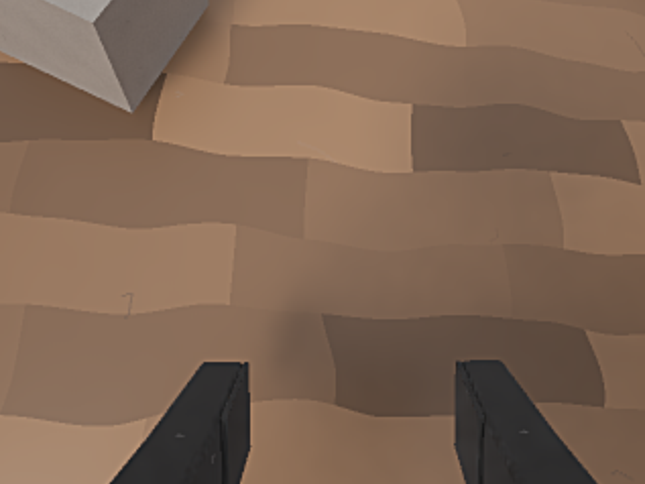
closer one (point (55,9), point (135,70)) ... point (55,9)
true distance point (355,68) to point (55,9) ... 9.2 cm
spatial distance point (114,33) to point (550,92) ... 14.3 cm
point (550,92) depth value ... 18.7 cm
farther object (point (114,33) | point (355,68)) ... point (355,68)
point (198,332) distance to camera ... 15.6 cm
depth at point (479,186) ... 17.6 cm
